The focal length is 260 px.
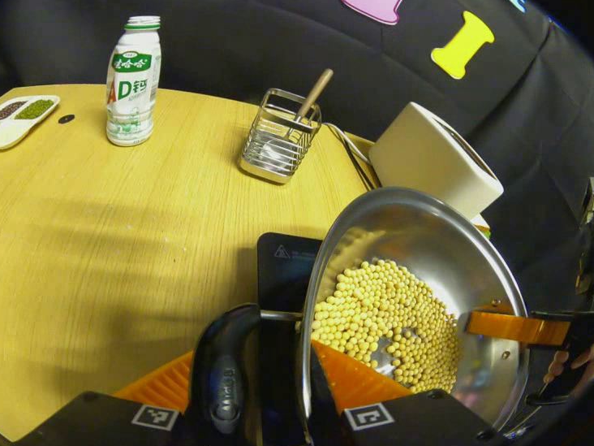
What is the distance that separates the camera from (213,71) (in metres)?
0.434

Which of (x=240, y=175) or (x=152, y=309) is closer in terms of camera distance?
(x=152, y=309)

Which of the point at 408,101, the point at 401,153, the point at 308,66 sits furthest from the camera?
the point at 408,101

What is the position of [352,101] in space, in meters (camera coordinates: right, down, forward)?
(0.147, -0.341, 0.573)

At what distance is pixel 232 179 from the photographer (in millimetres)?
309

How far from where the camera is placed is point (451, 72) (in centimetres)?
52.5

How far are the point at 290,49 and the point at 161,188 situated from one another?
0.432 metres

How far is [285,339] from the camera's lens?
15.0 centimetres

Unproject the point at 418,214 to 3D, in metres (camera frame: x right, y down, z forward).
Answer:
(0.119, -0.010, 0.233)

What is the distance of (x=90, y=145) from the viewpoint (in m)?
0.246

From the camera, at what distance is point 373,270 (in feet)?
0.773

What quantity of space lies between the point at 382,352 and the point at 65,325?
0.260 meters

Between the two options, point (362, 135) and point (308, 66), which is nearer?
point (308, 66)

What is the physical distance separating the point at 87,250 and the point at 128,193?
87mm

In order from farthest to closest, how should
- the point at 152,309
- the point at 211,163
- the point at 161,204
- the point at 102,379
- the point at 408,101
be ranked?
the point at 408,101
the point at 211,163
the point at 161,204
the point at 152,309
the point at 102,379

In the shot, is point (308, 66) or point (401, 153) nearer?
point (401, 153)

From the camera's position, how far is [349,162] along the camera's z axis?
1.503ft

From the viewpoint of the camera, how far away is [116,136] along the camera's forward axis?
0.824 feet

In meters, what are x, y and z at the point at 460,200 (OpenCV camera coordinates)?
(0.225, -0.035, 0.303)

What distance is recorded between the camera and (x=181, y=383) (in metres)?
0.080

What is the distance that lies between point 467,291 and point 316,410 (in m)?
0.260

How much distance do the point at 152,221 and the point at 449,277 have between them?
12.95 inches

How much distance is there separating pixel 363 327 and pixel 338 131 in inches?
17.64
